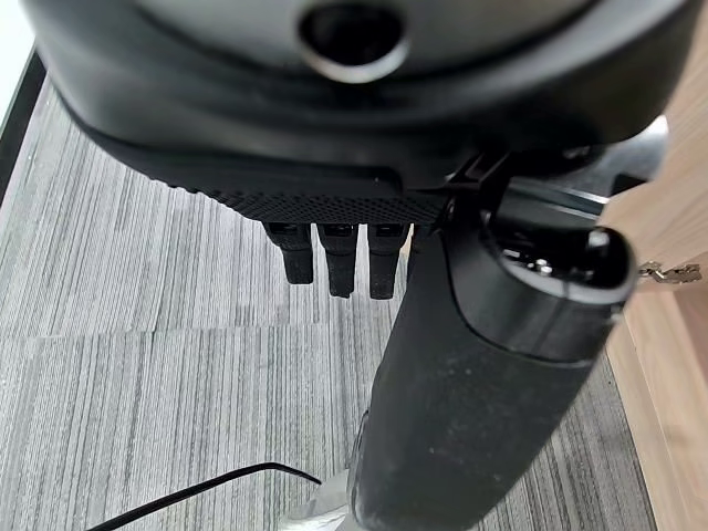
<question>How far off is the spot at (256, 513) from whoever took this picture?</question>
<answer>It's about 0.506 m away.</answer>
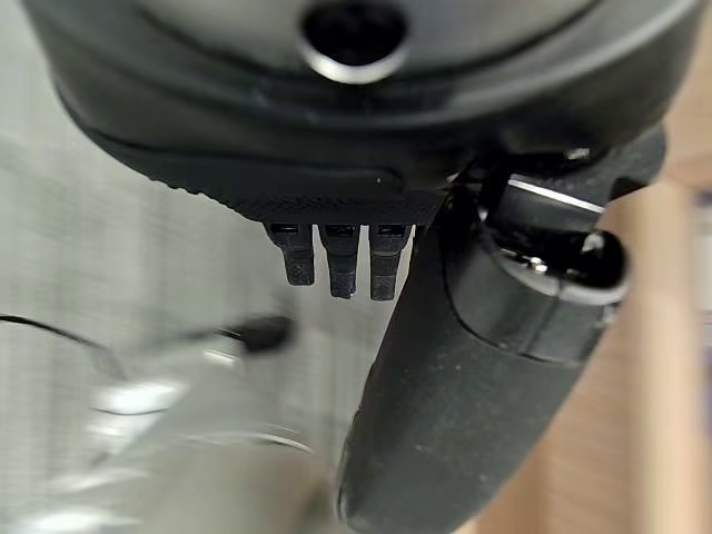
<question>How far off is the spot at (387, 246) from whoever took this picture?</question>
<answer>It's about 0.128 m away.</answer>
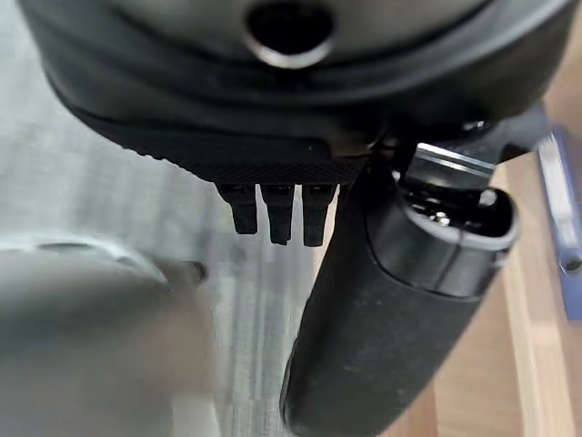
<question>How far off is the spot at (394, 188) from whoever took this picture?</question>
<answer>It's about 0.054 m away.</answer>
